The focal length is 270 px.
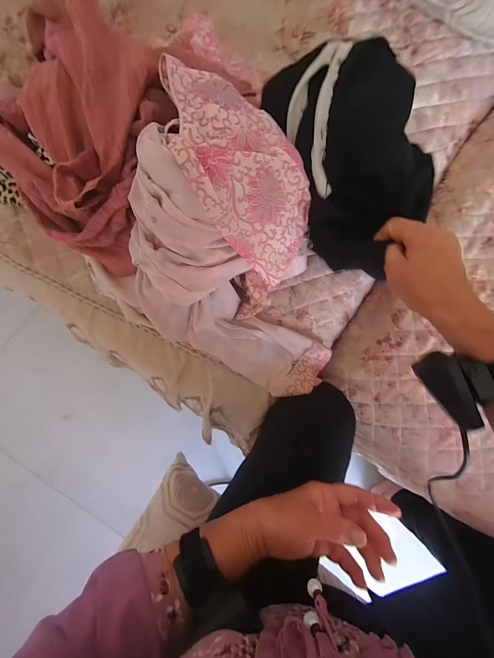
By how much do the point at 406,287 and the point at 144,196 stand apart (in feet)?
0.848

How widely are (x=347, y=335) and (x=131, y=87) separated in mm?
391

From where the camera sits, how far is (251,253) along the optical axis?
0.286 meters

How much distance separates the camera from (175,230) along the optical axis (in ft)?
0.799

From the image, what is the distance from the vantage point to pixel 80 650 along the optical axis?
21.5 cm

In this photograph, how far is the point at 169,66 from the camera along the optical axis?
9.17 inches

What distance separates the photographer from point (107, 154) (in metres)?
0.242

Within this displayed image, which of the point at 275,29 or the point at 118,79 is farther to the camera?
the point at 275,29

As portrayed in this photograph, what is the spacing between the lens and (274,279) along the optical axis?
31.7 centimetres

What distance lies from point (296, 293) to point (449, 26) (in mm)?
533

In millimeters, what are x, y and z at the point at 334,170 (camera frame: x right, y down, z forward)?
(97, -175, 295)

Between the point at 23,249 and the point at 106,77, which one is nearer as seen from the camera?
the point at 106,77

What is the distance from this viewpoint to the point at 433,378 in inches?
9.42

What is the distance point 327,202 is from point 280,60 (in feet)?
0.984

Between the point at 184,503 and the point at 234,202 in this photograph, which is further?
the point at 184,503

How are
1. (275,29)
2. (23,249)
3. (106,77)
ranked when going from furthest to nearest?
(275,29) → (23,249) → (106,77)

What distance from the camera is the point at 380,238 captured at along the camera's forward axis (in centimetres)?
29.2

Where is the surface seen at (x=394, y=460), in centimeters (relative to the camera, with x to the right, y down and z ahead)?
(22.8, 20.4, 41.3)

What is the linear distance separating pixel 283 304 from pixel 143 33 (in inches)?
18.37

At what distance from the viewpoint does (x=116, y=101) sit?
0.762 feet

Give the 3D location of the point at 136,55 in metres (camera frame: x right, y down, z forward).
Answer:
(-0.100, -0.246, 0.240)

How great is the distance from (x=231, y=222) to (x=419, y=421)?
14.79 inches

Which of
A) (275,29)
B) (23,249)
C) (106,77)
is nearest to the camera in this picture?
(106,77)
